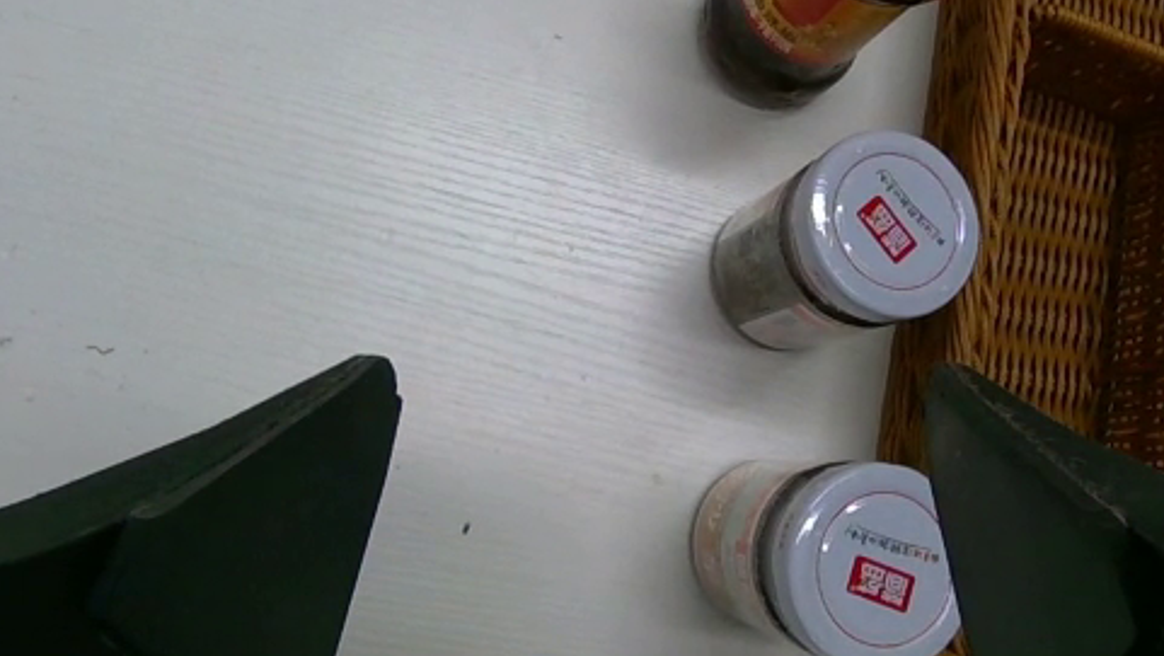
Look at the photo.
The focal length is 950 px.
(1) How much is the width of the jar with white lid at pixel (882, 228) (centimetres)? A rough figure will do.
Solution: Roughly 5cm.
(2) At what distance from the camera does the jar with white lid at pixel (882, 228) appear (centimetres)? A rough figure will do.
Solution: 30cm from the camera.
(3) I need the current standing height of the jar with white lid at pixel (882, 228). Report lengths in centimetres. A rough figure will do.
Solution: I'd say 10cm.
